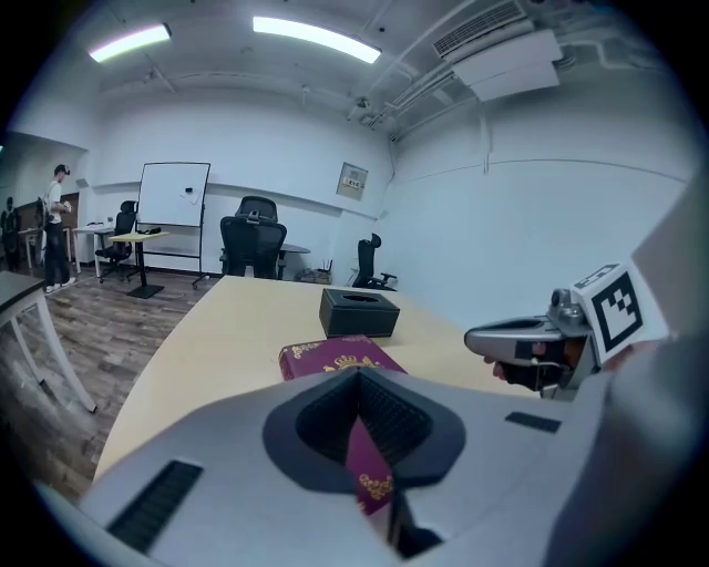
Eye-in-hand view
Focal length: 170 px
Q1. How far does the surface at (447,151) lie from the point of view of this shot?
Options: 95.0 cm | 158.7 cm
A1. 158.7 cm

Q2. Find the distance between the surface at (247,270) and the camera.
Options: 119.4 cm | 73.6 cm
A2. 119.4 cm

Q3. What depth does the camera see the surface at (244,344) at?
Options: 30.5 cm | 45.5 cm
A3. 30.5 cm

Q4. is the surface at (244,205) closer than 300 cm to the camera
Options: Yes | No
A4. Yes

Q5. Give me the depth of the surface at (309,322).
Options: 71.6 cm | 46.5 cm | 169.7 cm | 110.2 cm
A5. 46.5 cm

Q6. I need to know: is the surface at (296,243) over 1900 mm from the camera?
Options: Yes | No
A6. Yes

